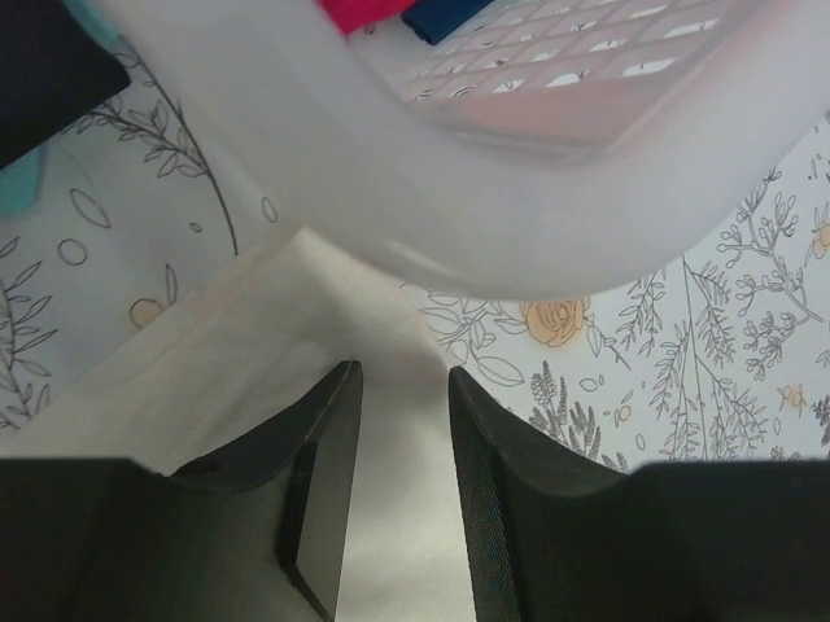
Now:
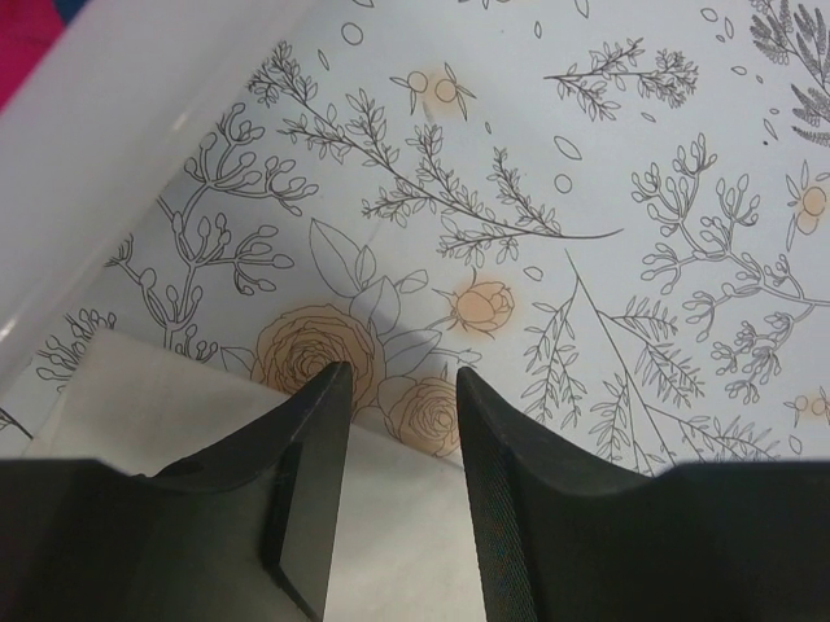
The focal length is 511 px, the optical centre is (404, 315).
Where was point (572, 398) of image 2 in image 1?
[651, 330]
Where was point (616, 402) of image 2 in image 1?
[678, 345]
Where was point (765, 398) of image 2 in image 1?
[768, 379]
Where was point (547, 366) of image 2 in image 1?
[643, 294]
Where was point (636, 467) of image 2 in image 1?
[678, 407]
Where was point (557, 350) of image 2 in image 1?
[652, 285]
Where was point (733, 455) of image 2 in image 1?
[739, 420]
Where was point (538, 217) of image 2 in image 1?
hidden
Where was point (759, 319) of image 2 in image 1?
[777, 313]
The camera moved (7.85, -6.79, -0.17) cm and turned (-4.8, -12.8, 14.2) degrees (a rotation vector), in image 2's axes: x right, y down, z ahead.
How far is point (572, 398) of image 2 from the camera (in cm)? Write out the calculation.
Same point in image 1: (651, 330)
Lens distortion: small
With the camera's turn undone = (651, 330) rotated by (4.8, 12.8, -14.2) degrees = (803, 200)
Parallax in x = 803 − 572 = 231 px
Pixels from centre = 803 − 404 = 399 px
Depth = (focal length × move right − pixels from centre × move ahead) / parallax = (511 × 7.85 − 399 × (-0.17)) / 231 = (4011.35 − (-67.83)) / 231 = 4079.18 / 231 = 17.7 cm
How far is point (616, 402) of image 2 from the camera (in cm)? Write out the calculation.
Same point in image 1: (678, 345)
Lens distortion: small
With the camera's turn undone = (678, 345) rotated by (4.8, 12.8, -14.2) degrees = (842, 208)
Parallax in x = 842 − 616 = 226 px
Pixels from centre = 842 − 404 = 438 px
Depth = (focal length × move right − pixels from centre × move ahead) / parallax = (511 × 7.85 − 438 × (-0.17)) / 226 = (4011.35 − (-74.46)) / 226 = 4085.81 / 226 = 18.1 cm
